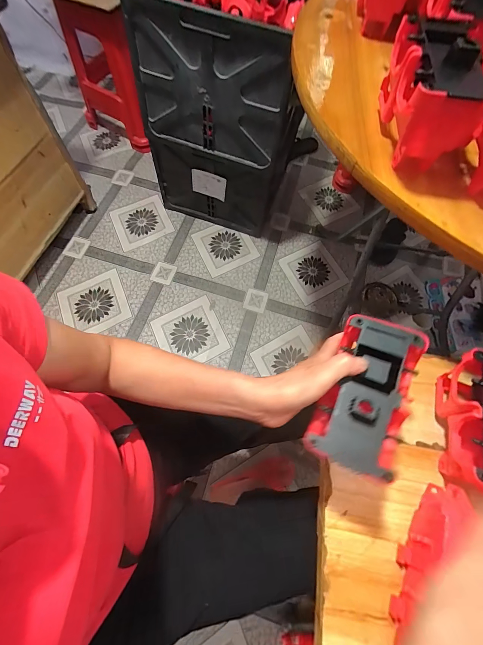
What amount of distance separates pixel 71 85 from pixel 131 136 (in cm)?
47.6

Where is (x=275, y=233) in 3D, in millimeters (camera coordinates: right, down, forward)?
(139, -370, 1198)

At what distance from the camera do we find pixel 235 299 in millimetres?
1073

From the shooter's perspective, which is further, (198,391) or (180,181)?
(180,181)

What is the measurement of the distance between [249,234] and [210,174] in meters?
0.286

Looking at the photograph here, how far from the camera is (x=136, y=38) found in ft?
2.121

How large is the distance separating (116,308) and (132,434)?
721 millimetres

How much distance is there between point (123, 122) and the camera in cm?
131.5

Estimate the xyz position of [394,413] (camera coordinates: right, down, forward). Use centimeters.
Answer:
(14.6, 8.7, 28.5)

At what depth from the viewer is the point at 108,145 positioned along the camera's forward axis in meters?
1.329

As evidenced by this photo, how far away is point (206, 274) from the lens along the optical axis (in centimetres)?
110.4

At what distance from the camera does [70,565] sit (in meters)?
0.197

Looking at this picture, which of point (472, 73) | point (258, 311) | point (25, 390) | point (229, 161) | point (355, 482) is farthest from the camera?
point (258, 311)

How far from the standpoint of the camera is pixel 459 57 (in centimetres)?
27.3

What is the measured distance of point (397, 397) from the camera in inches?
11.13

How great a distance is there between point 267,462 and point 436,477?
1.733 feet

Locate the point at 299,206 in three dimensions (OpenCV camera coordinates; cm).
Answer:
(25.9, -51.7, 128.9)

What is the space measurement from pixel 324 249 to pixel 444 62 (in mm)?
927

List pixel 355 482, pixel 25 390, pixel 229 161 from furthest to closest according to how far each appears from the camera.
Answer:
pixel 229 161 → pixel 355 482 → pixel 25 390

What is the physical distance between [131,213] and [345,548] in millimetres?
1253

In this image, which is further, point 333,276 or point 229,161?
point 333,276

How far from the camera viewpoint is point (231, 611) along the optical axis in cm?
39.6

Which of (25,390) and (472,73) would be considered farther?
(472,73)
